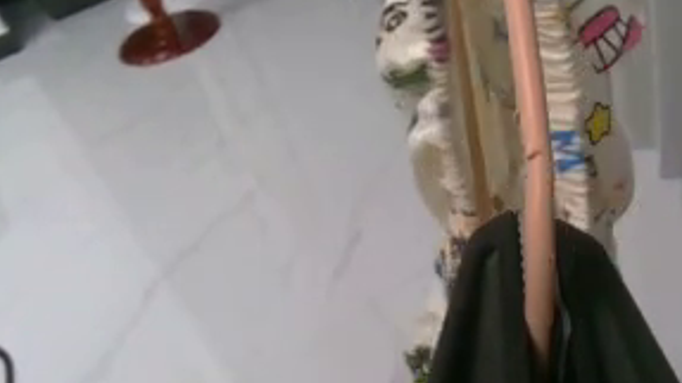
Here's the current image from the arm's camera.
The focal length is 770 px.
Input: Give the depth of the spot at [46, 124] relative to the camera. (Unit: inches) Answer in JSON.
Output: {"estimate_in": 115.5}
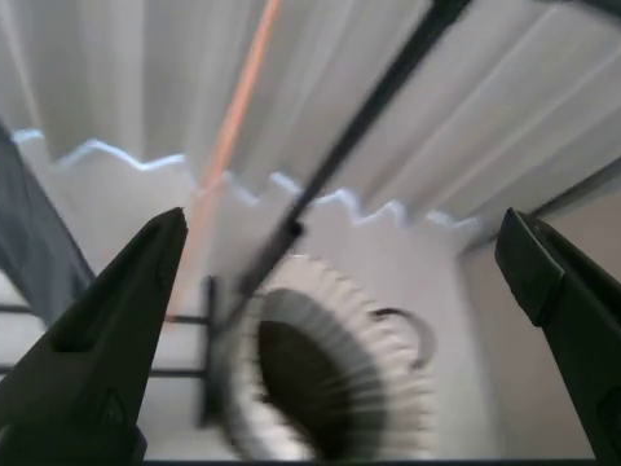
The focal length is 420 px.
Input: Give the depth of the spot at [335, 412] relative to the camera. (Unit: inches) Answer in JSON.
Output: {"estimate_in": 41.5}
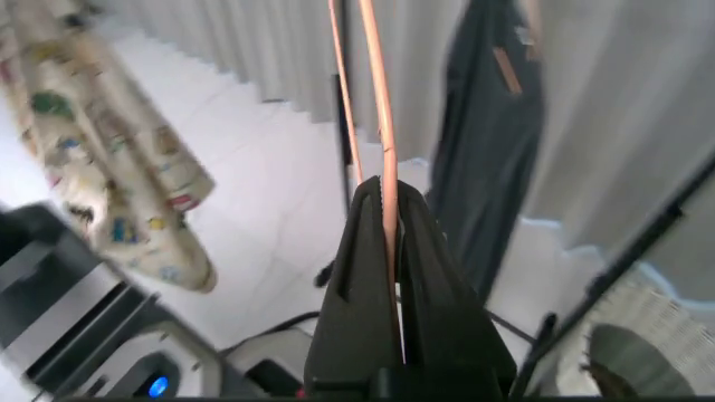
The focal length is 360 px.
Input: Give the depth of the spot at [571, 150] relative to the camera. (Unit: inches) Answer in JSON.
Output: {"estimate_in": 47.7}
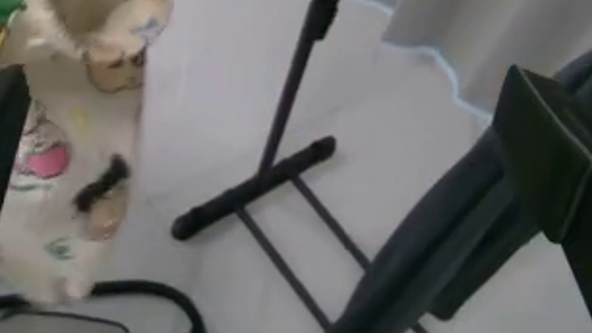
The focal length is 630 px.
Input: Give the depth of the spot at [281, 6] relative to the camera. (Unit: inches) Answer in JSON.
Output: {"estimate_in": 62.4}
